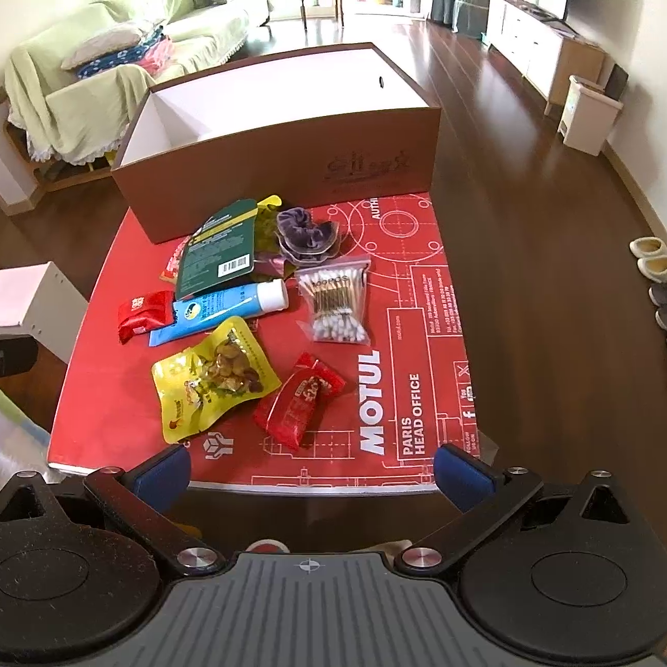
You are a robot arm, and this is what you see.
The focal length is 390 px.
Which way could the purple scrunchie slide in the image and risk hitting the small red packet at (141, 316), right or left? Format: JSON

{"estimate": "left"}

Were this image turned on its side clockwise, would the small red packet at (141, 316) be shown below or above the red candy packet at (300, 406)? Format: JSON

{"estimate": "above"}

